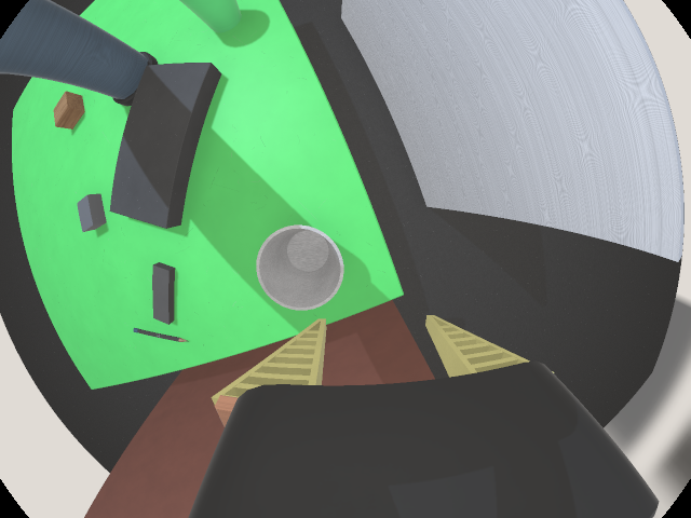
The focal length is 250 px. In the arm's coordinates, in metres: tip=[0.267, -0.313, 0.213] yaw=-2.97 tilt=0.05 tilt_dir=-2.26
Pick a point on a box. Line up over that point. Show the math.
Box: at (162, 141)
Where the gripper would land: (352, 251)
Error right in the image: about -0.231 m
Error up in the image: about 0.151 m
Image right, in the arm's axes = (cos(yaw), sin(yaw)) = (cos(-2.97), sin(-2.97)) = (-0.985, -0.171)
Image up, in the arm's axes = (-sin(yaw), cos(yaw)) = (0.171, -0.985)
Move = error right * image right + error up * image up = -0.231 * (-0.985, -0.171) + 0.151 * (0.171, -0.985) = (0.253, -0.109) m
New position = tip + move = (0.267, -0.313) + (0.253, -0.109) = (0.520, -0.422) m
Length of the move = sqrt(0.253^2 + (-0.109)^2) = 0.275 m
Lined up to begin with (within 0.02 m)? 0.275 >= 0.02, so no
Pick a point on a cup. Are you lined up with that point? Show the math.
Cup: at (299, 268)
Where the gripper would land: (352, 251)
Error right in the image: about -0.065 m
Error up in the image: about -0.019 m
Image right, in the arm's axes = (cos(yaw), sin(yaw)) = (cos(-2.97), sin(-2.97)) = (-0.985, -0.171)
Image up, in the arm's axes = (-sin(yaw), cos(yaw)) = (0.171, -0.985)
Move = error right * image right + error up * image up = -0.065 * (-0.985, -0.171) + (-0.019) * (0.171, -0.985) = (0.061, 0.030) m
New position = tip + move = (0.267, -0.313) + (0.061, 0.030) = (0.328, -0.283) m
Length of the move = sqrt(0.061^2 + 0.030^2) = 0.068 m
Lined up (within 0.02 m)? 0.068 >= 0.02, so no
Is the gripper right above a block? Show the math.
Block: at (163, 292)
Where the gripper would land: (352, 251)
Error right in the image: about -0.268 m
Error up in the image: about -0.049 m
Image right, in the arm's axes = (cos(yaw), sin(yaw)) = (cos(-2.97), sin(-2.97)) = (-0.985, -0.171)
Image up, in the arm's axes = (-sin(yaw), cos(yaw)) = (0.171, -0.985)
Move = error right * image right + error up * image up = -0.268 * (-0.985, -0.171) + (-0.049) * (0.171, -0.985) = (0.256, 0.094) m
New position = tip + move = (0.267, -0.313) + (0.256, 0.094) = (0.523, -0.219) m
Length of the move = sqrt(0.256^2 + 0.094^2) = 0.273 m
Lined up (within 0.02 m)? 0.273 >= 0.02, so no
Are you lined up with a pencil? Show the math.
Pencil: at (159, 335)
Where the gripper would land: (352, 251)
Error right in the image: about -0.311 m
Error up in the image: about -0.128 m
Image right, in the arm's axes = (cos(yaw), sin(yaw)) = (cos(-2.97), sin(-2.97)) = (-0.985, -0.171)
Image up, in the arm's axes = (-sin(yaw), cos(yaw)) = (0.171, -0.985)
Move = error right * image right + error up * image up = -0.311 * (-0.985, -0.171) + (-0.128) * (0.171, -0.985) = (0.284, 0.179) m
New position = tip + move = (0.267, -0.313) + (0.284, 0.179) = (0.551, -0.134) m
Length of the move = sqrt(0.284^2 + 0.179^2) = 0.336 m
Lined up (within 0.02 m)? 0.336 >= 0.02, so no
